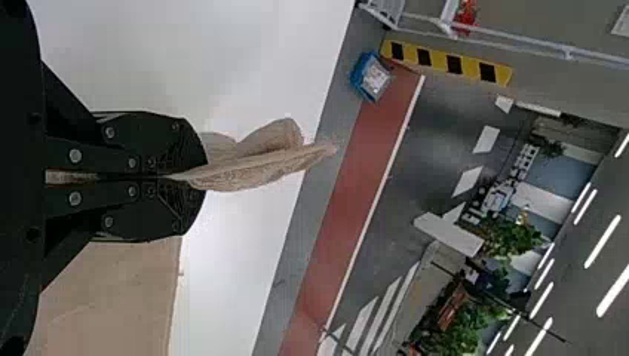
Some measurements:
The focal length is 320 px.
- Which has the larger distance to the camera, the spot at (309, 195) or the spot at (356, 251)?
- the spot at (356, 251)
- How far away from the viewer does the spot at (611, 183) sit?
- 8.22m
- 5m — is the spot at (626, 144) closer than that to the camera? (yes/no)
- no
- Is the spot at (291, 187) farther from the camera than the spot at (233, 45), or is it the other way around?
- the spot at (291, 187)
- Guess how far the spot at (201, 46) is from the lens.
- 0.34m
